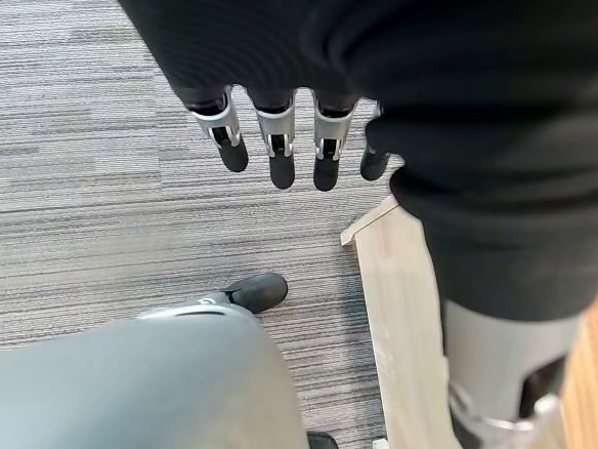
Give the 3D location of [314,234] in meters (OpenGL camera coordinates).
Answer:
(0.030, -0.019, -0.592)

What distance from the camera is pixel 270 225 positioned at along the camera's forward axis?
1.928 ft

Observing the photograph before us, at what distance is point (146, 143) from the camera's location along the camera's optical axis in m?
0.59

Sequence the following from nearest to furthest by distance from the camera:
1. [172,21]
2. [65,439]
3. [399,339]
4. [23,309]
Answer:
[172,21] < [65,439] < [399,339] < [23,309]

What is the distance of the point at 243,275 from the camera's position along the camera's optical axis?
56.7 cm

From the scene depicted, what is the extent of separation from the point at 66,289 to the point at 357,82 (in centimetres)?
63.8

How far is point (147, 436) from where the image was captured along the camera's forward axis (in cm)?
10.9

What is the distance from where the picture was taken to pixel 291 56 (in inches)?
2.90

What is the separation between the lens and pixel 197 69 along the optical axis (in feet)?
0.27

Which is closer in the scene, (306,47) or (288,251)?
(306,47)

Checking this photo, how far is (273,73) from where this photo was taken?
3.18 inches

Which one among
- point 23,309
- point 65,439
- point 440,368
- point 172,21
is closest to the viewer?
point 172,21

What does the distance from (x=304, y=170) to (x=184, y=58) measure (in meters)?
0.54

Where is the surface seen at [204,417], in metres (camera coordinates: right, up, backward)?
(-0.038, -0.077, -0.127)

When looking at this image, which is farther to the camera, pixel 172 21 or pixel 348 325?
pixel 348 325

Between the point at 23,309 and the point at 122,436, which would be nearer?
the point at 122,436

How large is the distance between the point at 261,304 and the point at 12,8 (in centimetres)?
71.6

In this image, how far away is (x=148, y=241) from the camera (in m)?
0.57

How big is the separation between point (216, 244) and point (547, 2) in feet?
1.86

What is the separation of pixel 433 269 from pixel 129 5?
0.08 m

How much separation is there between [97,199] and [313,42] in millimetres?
617

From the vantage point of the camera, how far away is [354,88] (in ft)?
0.22

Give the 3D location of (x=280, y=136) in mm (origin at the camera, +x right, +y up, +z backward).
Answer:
(-10, 46, -171)
